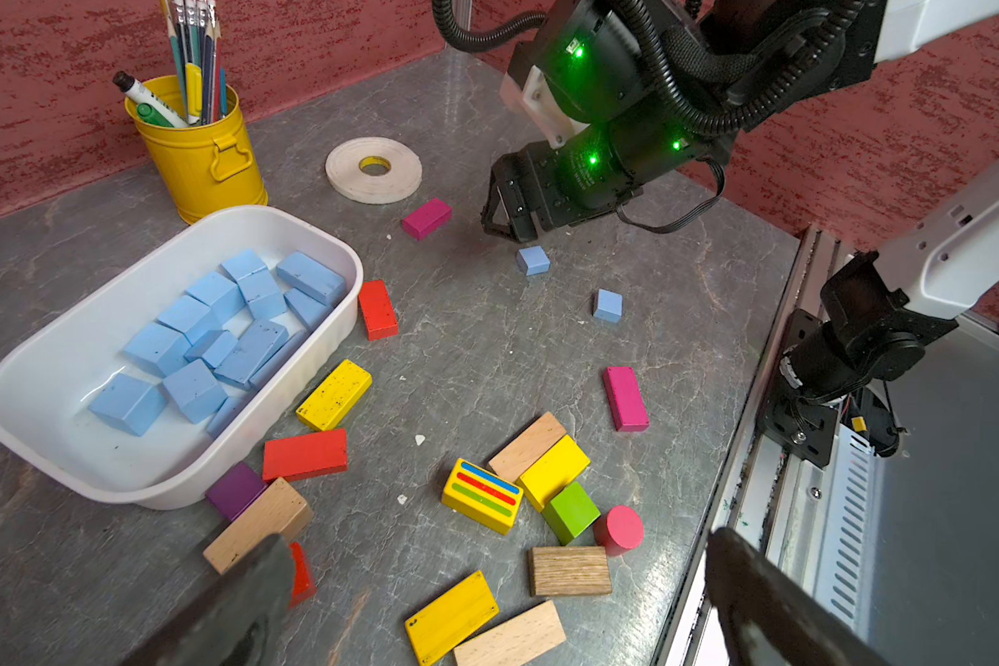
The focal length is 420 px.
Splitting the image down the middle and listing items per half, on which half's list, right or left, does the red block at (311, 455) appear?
left
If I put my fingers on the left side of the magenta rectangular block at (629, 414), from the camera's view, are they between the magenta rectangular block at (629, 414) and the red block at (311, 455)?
yes
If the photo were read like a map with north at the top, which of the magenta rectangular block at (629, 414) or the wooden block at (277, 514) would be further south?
the wooden block
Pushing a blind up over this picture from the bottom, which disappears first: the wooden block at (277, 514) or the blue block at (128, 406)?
the wooden block
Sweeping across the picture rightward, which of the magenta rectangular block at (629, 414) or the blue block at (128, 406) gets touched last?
the magenta rectangular block
